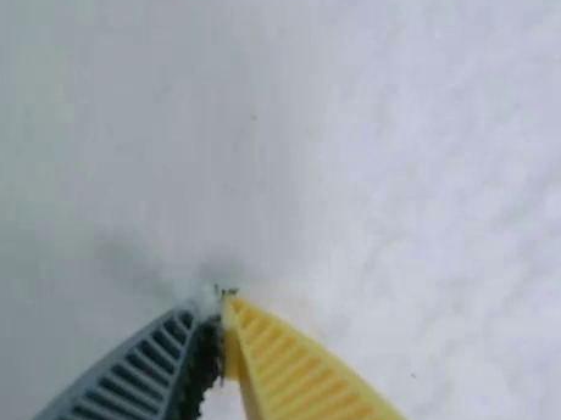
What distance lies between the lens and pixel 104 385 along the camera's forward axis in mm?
96

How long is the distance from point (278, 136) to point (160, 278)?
1.68 inches

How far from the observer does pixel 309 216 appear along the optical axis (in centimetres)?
12.7

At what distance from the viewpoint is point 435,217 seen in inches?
5.06

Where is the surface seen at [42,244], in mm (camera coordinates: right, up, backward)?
(-55, -8, -124)

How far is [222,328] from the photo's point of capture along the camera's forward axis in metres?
0.119

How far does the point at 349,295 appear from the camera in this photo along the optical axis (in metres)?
0.129

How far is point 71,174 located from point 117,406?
56 millimetres

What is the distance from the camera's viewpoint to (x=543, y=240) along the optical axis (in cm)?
13.1

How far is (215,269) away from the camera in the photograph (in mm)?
127

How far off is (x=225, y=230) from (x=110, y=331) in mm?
36

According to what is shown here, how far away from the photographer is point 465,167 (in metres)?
0.128

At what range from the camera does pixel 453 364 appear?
13.2cm

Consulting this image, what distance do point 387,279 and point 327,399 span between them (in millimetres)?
41

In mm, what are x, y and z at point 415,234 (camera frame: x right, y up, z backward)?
(31, -6, -129)

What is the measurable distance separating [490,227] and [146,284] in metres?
0.080

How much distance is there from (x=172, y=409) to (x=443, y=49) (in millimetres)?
94

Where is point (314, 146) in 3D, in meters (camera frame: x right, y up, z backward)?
(0.008, 0.014, -0.125)
